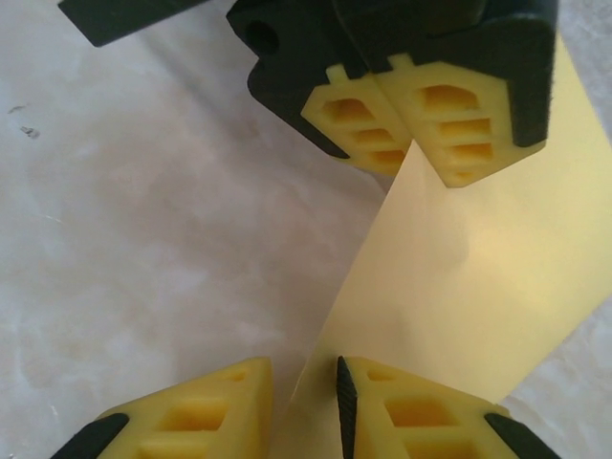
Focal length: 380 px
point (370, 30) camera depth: 5.1 cm.
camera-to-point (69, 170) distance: 12.0 cm.
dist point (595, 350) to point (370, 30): 18.2 cm.
